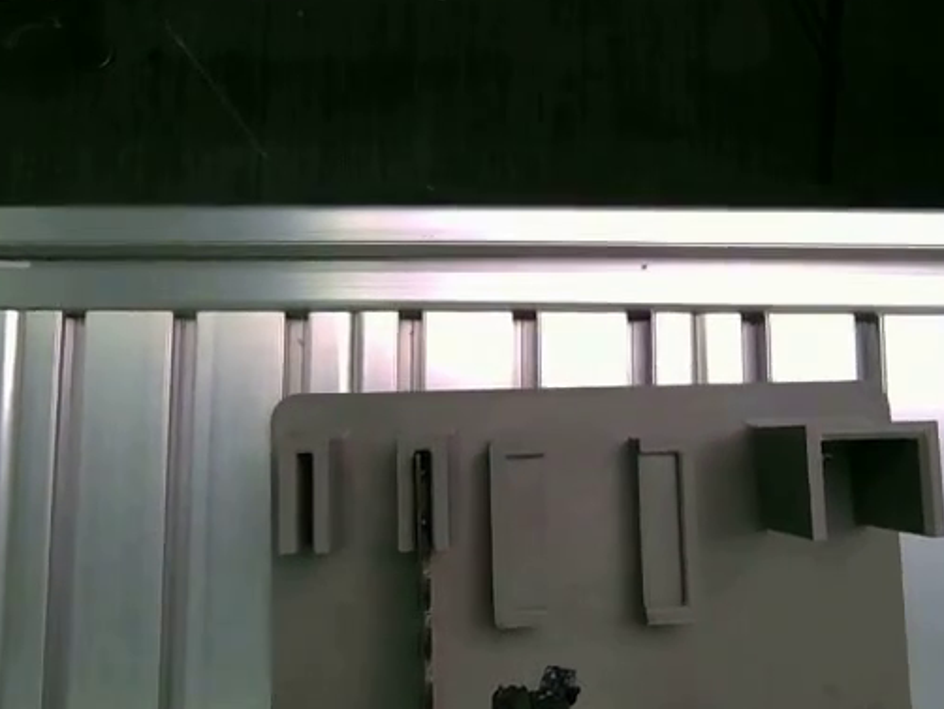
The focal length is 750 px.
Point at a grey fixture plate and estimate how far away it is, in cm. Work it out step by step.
Location: (758, 627)
Edge pixels: (275, 596), (903, 596)
Size in the image = 903 − 275 = 628 px
Actual size ≈ 20.8 cm
Distance from the camera = focal length × actual size / size in the image = 750 × 20.8 / 628 = 24.8 cm
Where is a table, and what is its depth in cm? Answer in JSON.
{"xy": [83, 535], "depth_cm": 24.9}
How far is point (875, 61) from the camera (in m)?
1.09
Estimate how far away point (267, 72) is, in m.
1.09
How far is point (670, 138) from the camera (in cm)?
107.5
